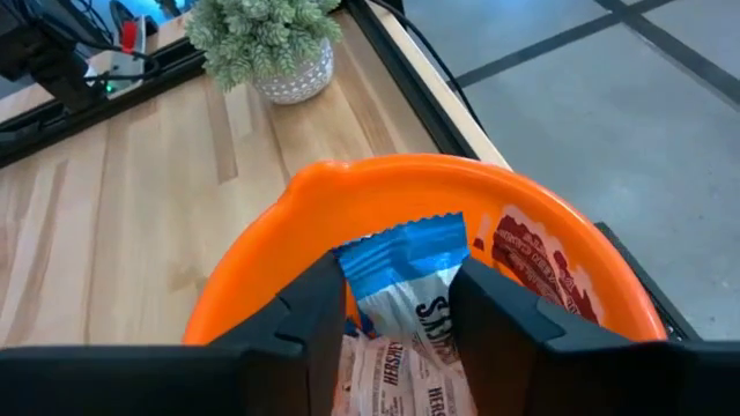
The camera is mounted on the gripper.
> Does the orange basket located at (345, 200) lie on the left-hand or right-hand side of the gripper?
Left
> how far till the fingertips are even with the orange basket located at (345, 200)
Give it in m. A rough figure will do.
0.07 m
